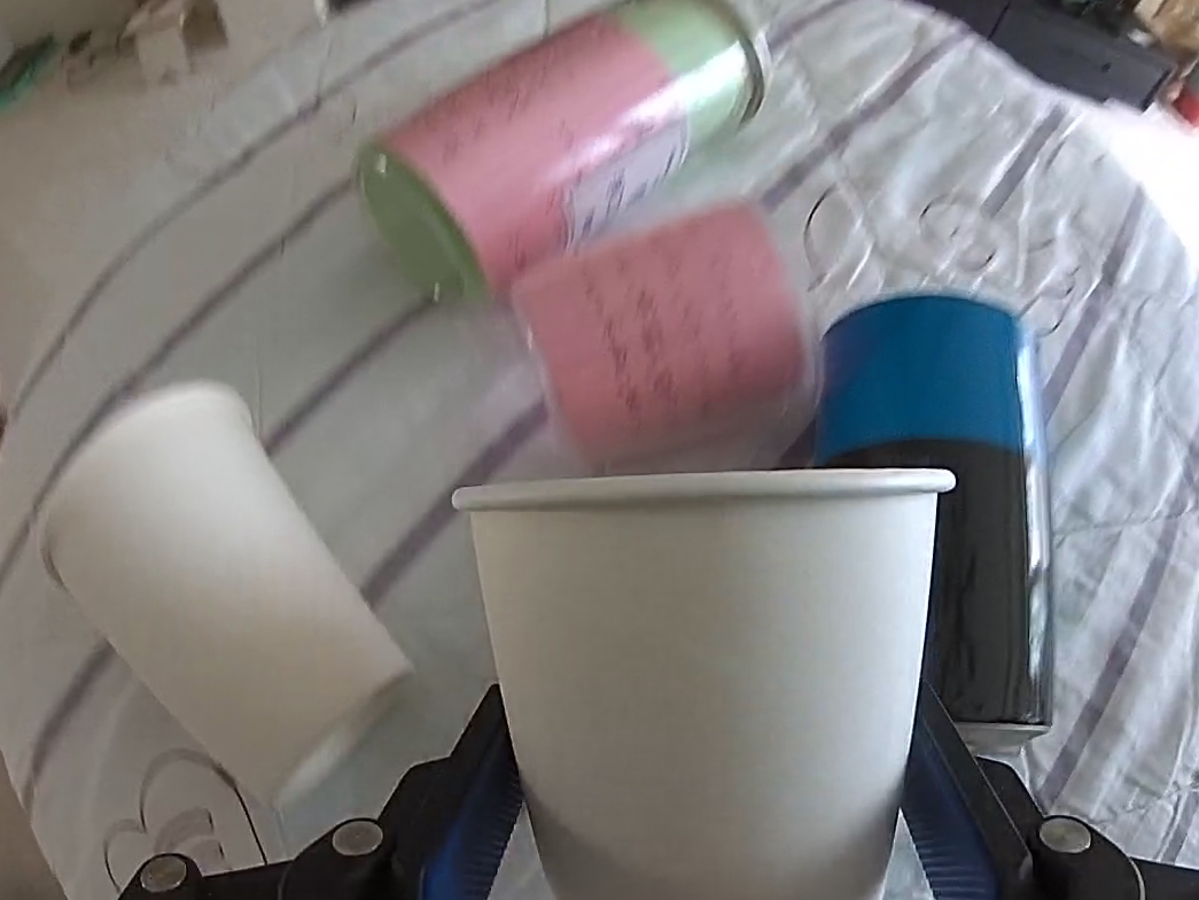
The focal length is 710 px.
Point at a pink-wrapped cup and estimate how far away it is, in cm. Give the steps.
Pixel: (666, 336)
Opposite edges: (545, 376), (801, 293)
Size in pixels = sqrt((801 - 545)**2 + (376 - 293)**2) = 269 px
True size ~ 6.7 cm
Distance = focal length * true size / size in pixels = 710 * 6.7 / 269 = 17.7 cm
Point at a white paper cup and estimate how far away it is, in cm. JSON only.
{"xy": [705, 648], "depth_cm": 7.5}
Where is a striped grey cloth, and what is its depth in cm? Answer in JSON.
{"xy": [902, 155], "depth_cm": 26.2}
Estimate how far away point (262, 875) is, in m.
0.07
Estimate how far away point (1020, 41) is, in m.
1.32
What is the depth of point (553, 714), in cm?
8.2
